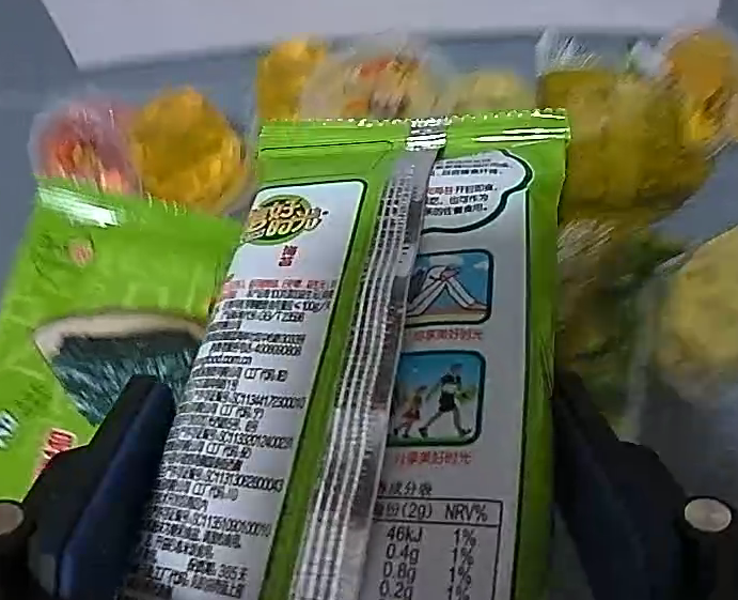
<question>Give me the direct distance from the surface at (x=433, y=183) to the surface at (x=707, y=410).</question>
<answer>98 millimetres</answer>
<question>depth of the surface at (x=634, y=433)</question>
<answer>157 millimetres</answer>
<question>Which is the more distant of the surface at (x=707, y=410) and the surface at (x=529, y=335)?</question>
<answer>The surface at (x=707, y=410)</answer>
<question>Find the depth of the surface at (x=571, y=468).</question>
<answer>96 millimetres</answer>
